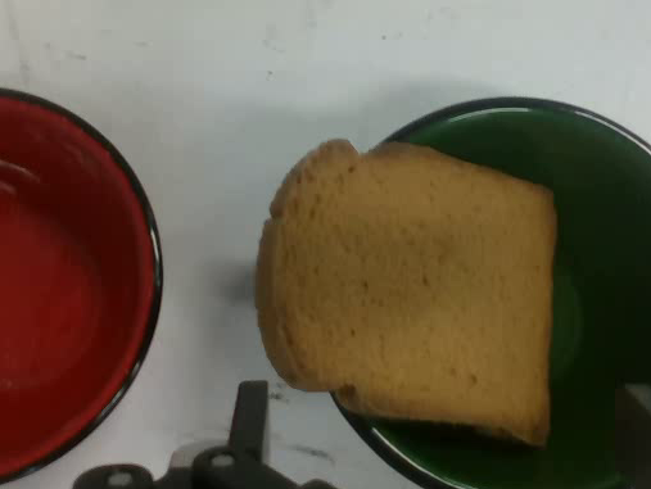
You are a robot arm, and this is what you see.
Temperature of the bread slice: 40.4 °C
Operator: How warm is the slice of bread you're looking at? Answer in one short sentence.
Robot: The slice of bread is at 40.4 °C.
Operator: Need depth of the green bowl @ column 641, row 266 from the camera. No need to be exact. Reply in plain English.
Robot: 31 centimetres or so.
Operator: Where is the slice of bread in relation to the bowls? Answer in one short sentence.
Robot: The slice of bread is resting partly in the green bowl and sticking out over its edge.
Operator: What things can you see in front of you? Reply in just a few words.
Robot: Bread slice, two bowls, gripper parts
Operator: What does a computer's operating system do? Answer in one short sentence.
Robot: It manages the computer's hardware and lets other programs run on it.
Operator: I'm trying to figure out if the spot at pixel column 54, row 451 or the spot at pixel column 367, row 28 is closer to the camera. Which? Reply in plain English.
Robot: The spot at pixel column 54, row 451 sits closer.
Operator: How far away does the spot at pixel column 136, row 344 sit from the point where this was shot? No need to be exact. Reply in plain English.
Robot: It's 29 centimetres away.
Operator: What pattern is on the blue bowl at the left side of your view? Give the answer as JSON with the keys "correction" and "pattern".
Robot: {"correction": "The bowl on the left is red, not blue.", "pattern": "none, it is plain with a dark rim"}
